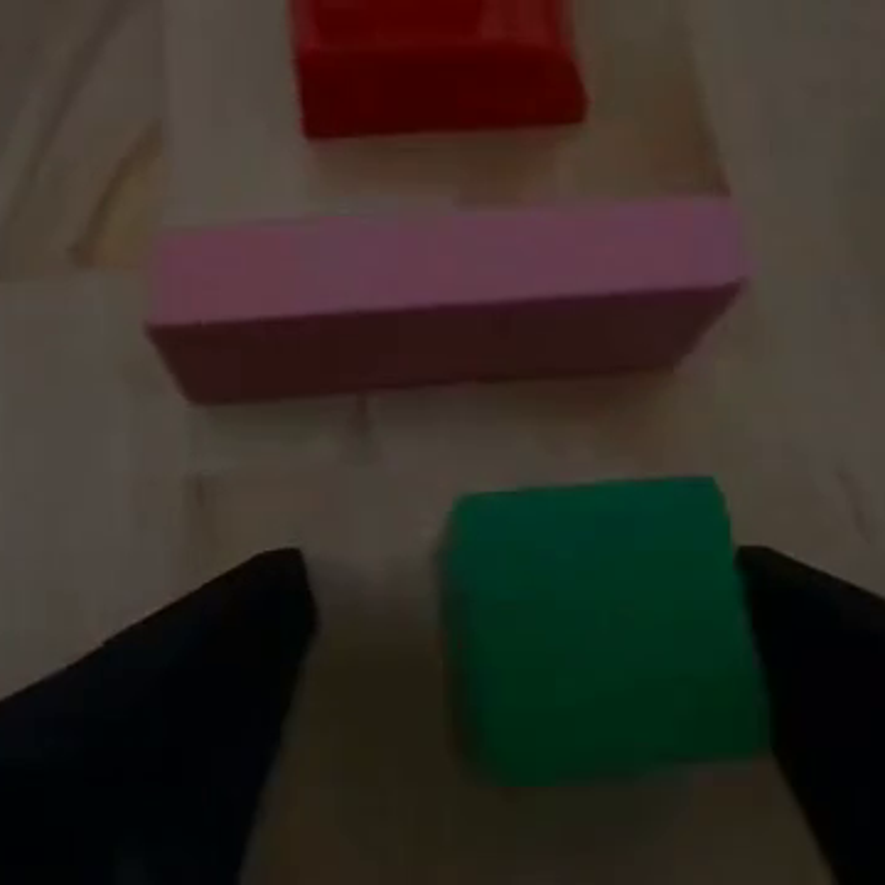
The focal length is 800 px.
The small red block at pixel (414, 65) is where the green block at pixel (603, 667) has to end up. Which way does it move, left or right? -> Left
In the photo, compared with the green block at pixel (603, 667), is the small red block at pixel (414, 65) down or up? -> Up
